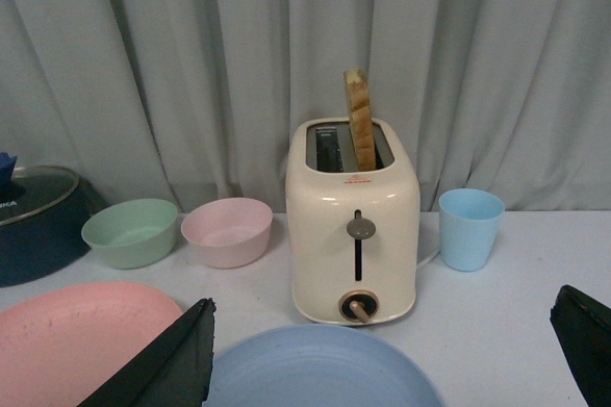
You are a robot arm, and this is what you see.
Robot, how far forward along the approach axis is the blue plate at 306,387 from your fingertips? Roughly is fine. Something like 16 centimetres.
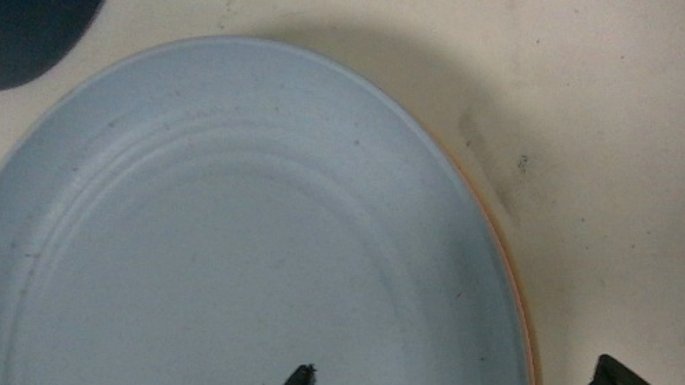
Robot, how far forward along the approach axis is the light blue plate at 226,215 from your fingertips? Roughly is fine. Something like 11 centimetres.
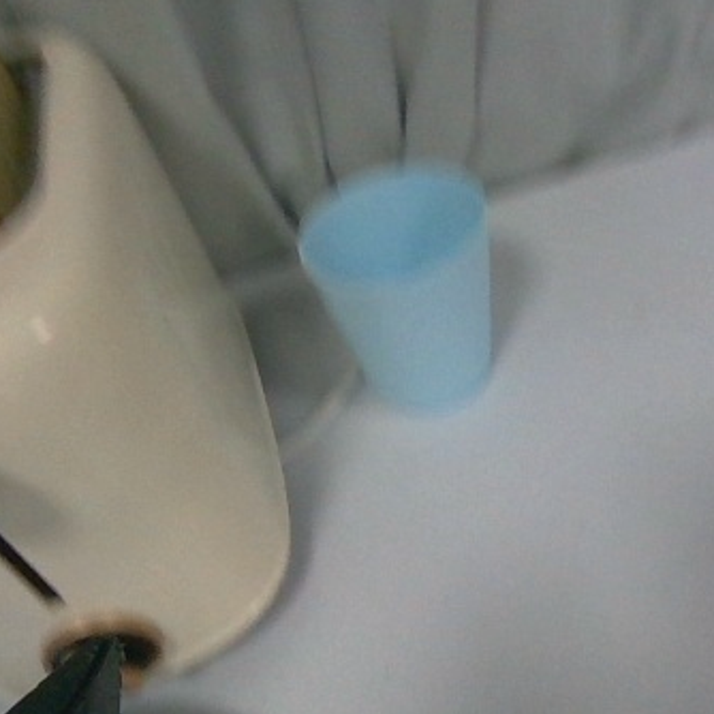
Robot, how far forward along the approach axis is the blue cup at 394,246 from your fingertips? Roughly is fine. Something like 34 centimetres.
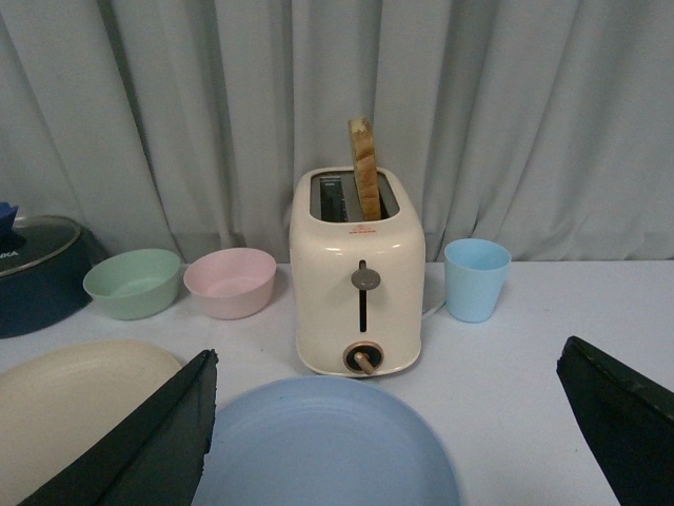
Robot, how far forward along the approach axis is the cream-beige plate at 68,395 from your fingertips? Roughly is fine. Something like 22 centimetres.
